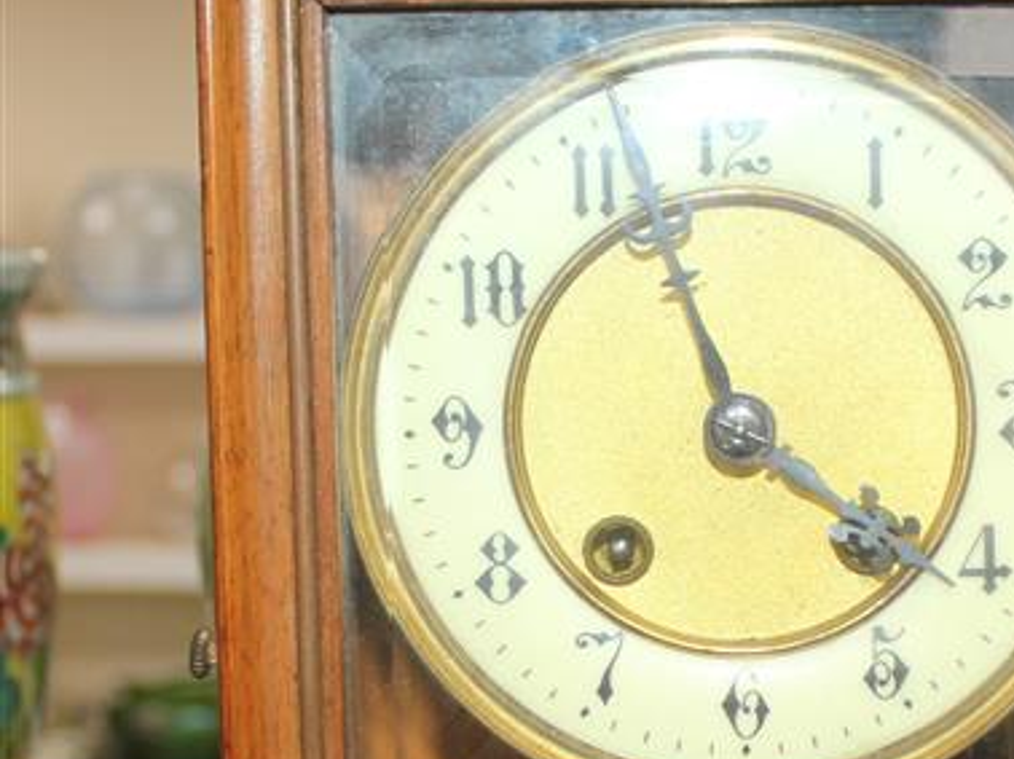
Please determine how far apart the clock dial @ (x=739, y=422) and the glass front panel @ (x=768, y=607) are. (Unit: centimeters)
around 3 cm
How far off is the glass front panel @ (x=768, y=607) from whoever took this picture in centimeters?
around 66 cm
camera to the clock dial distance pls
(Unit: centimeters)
around 65 cm
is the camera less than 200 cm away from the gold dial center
yes
